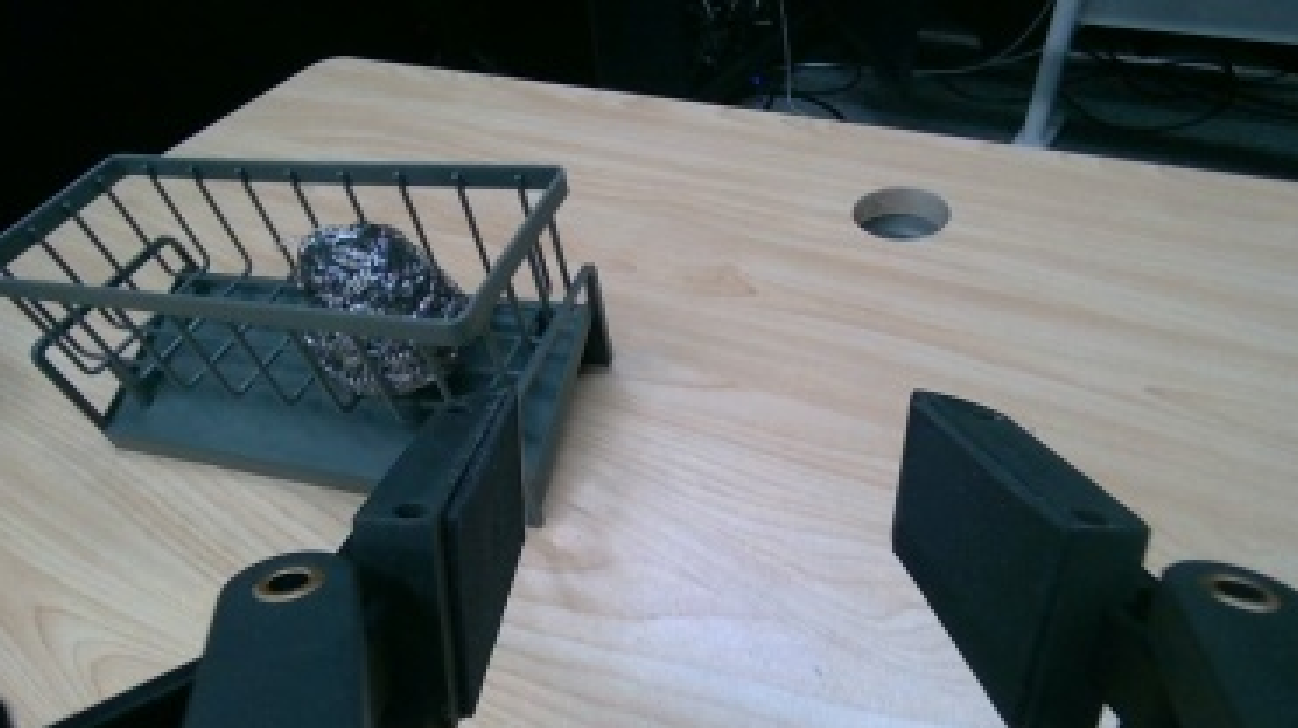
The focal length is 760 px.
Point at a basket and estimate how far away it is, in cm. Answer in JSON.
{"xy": [159, 386], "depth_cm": 35.9}
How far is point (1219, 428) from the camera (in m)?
0.288
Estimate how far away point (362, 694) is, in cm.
5.5
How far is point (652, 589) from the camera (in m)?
0.275
